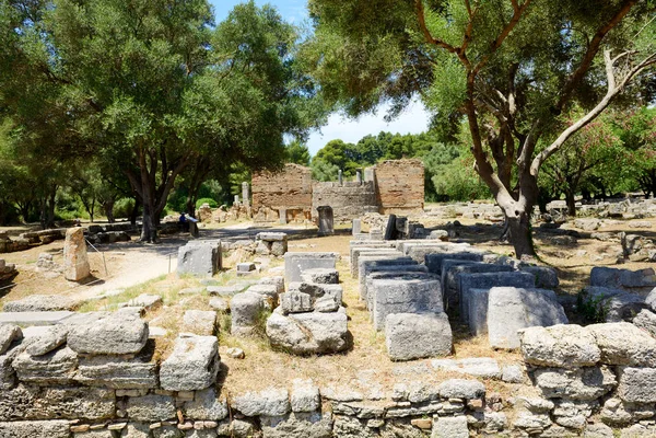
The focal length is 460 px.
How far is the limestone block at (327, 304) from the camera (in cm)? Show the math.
Edges: (313, 305), (340, 305)
Real size ≈ 35.9 cm
Size in the image = 340 - 313 = 27 px
Distance from the camera = focal length × real size / size in the image = 460 × 35.9 / 27 = 611.6 cm
